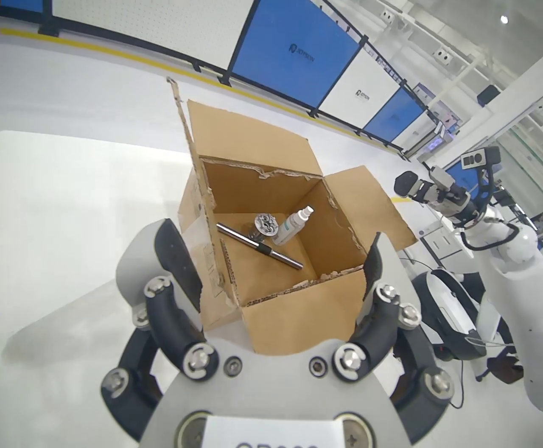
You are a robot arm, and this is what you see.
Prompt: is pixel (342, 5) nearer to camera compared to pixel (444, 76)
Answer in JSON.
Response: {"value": true}

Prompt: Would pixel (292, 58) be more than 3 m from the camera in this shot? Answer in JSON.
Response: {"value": false}

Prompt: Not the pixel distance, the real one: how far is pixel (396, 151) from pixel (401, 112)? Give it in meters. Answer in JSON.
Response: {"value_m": 1.26}

